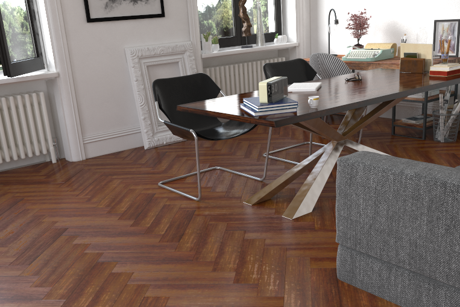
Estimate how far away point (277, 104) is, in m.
3.280
